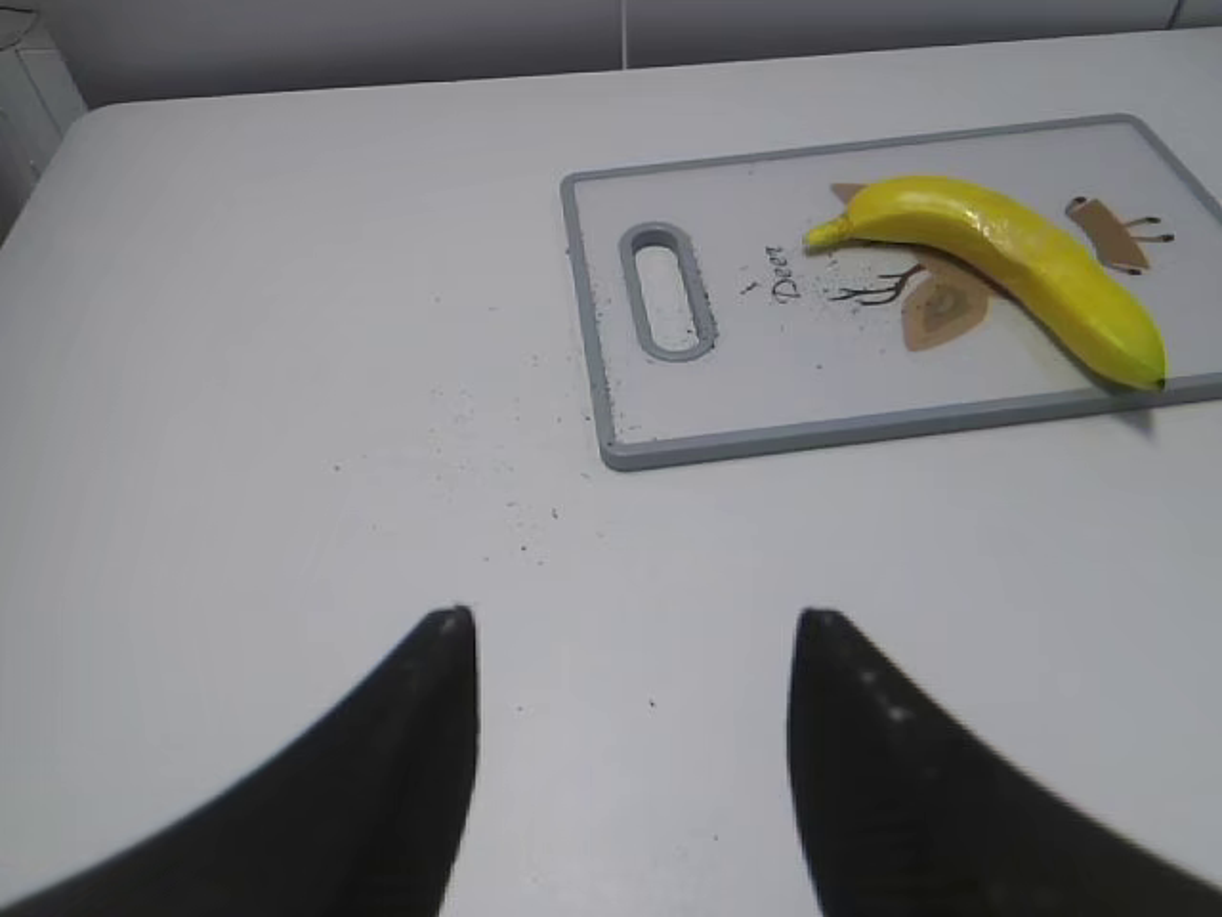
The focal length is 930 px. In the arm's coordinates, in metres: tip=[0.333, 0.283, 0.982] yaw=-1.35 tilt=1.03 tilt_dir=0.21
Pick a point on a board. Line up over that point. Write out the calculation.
Board: pixel (592, 327)
Where the gripper would land: below the image
Offset right in the image ≈ -0.012 m
Offset up in the image ≈ 0.296 m
Image right, in the arm's axes = (cos(yaw), sin(yaw)) = (cos(-1.35), sin(-1.35)) = (0.219, -0.976)
Image up, in the arm's axes = (-sin(yaw), cos(yaw)) = (0.976, 0.219)
Move = offset right · image right + offset up · image up = -0.012 · (0.219, -0.976) + 0.296 · (0.976, 0.219) = (0.286, 0.077) m
Target = tip + move = (0.333, 0.283) + (0.286, 0.077) = (0.619, 0.360) m
Length of the move = √(0.286² + 0.077²) = 0.296 m
Lined up before moving (within 0.02 m)? 0.296 ≥ 0.02, so no
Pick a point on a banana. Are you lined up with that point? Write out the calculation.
Banana: pixel (1024, 268)
Where the gripper would land: below the image
Offset right in the image ≈ 0.202 m
Offset up in the image ≈ 0.304 m
Image right, in the arm's axes = (cos(yaw), sin(yaw)) = (cos(-1.35), sin(-1.35)) = (0.219, -0.976)
Image up, in the arm's axes = (-sin(yaw), cos(yaw)) = (0.976, 0.219)
Move = offset right · image right + offset up · image up = 0.202 · (0.219, -0.976) + 0.304 · (0.976, 0.219) = (0.341, -0.131) m
Target = tip + move = (0.333, 0.283) + (0.341, -0.131) = (0.674, 0.152) m
Length of the move = √(0.341² + (-0.131)²) = 0.365 m
Lined up (within 0.02 m)? 0.365 ≥ 0.02, so no
